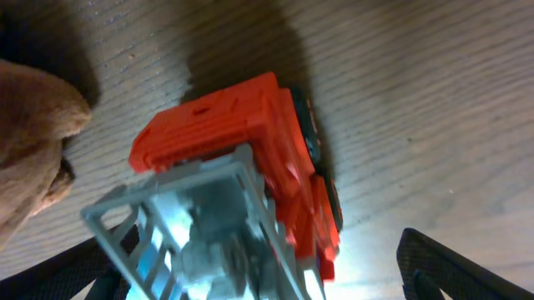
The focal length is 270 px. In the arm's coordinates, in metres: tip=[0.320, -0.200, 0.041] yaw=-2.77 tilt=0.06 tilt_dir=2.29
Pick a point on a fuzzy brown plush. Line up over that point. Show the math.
Fuzzy brown plush: pixel (45, 112)
Going straight down, the gripper lands at: (263, 167)
Offset right in the picture ≈ -0.084 m
Offset up in the picture ≈ 0.040 m
Picture right, in the arm's axes = (cos(yaw), sin(yaw)) = (cos(-2.77), sin(-2.77)) = (-0.932, -0.363)
Picture up, in the arm's axes = (-sin(yaw), cos(yaw)) = (0.363, -0.932)
Move = offset right * picture right + offset up * picture up = -0.084 * (-0.932, -0.363) + 0.040 * (0.363, -0.932) = (0.093, -0.007) m
Goal = tip + move = (0.320, -0.200) + (0.093, -0.007) = (0.413, -0.207) m
Distance to move = sqrt(0.093^2 + (-0.007)^2) = 0.093 m
Already lined up (within 0.02 m)? 0.093 >= 0.02, so no
